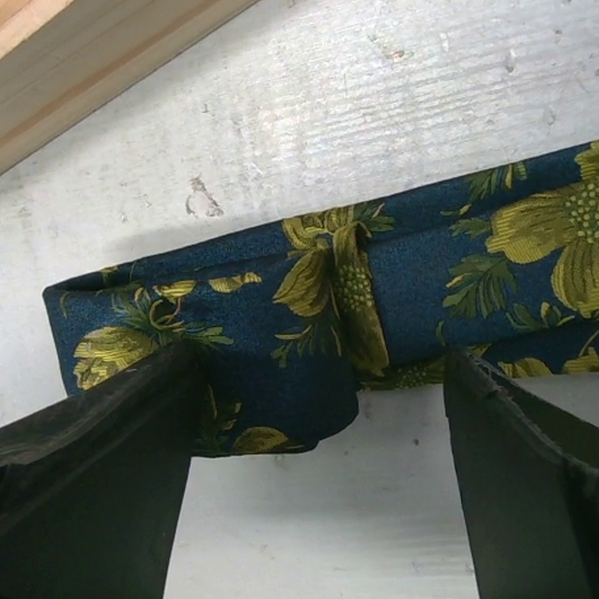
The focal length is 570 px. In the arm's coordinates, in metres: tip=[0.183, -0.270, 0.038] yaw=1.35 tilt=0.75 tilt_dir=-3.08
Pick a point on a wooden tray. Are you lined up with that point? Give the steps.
Wooden tray: at (53, 37)
Going straight down, the gripper lands at: (318, 355)
Error right in the image ≈ -0.059 m
Error up in the image ≈ 0.079 m
Image right, in the arm's axes = (cos(yaw), sin(yaw)) = (cos(1.35), sin(1.35)) = (0.219, 0.976)
Image up, in the arm's axes = (-sin(yaw), cos(yaw)) = (-0.976, 0.219)
Move = error right · image right + error up · image up = -0.059 · (0.219, 0.976) + 0.079 · (-0.976, 0.219) = (-0.090, -0.040) m
Target = tip + move = (0.183, -0.270) + (-0.090, -0.040) = (0.093, -0.310) m
Distance to move = √((-0.090)² + (-0.040)²) = 0.098 m
Lined up (within 0.02 m)? 0.098 ≥ 0.02, so no
